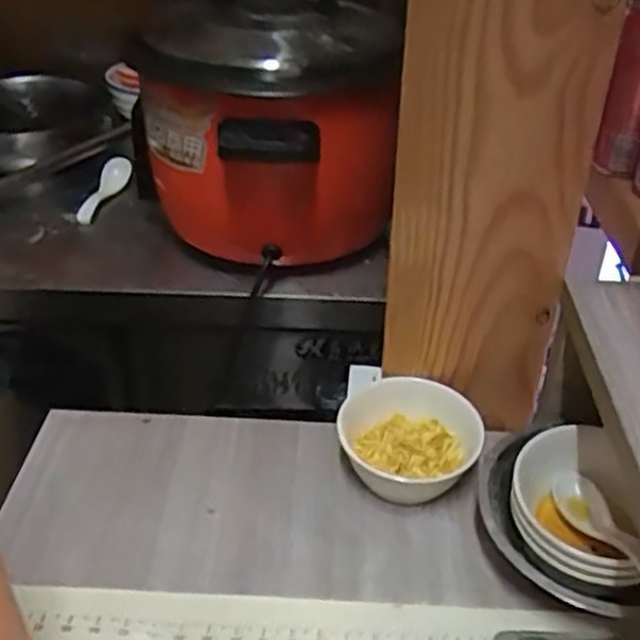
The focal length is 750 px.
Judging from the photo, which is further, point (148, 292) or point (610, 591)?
point (148, 292)

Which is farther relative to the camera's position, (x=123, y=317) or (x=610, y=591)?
(x=123, y=317)

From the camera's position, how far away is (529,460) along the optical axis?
2.035 ft

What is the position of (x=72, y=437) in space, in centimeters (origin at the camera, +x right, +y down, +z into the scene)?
(-22.8, 10.8, 69.9)

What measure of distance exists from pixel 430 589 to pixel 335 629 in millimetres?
80

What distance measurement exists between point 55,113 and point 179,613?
0.825 meters

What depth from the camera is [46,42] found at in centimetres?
129.4

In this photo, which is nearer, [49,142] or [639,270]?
[639,270]

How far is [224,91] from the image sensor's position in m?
0.707

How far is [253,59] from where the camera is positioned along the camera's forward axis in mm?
723

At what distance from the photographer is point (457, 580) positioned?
1.899ft

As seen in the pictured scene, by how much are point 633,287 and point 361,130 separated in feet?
0.923

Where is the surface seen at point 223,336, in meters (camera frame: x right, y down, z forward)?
(-0.114, 0.020, 0.888)

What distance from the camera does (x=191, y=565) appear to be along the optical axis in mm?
591

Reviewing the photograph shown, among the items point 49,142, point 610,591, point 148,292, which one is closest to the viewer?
point 610,591

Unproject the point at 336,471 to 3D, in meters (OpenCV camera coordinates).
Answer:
(0.015, 0.135, 0.667)

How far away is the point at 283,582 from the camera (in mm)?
579

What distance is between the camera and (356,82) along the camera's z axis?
676mm

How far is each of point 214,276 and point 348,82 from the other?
28.9 cm

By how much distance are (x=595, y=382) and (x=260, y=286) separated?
434 millimetres

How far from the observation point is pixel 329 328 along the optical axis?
2.847 ft

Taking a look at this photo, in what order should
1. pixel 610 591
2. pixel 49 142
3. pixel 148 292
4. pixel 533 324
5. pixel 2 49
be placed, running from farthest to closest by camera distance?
pixel 2 49, pixel 49 142, pixel 148 292, pixel 533 324, pixel 610 591

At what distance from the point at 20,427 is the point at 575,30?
2.477 ft
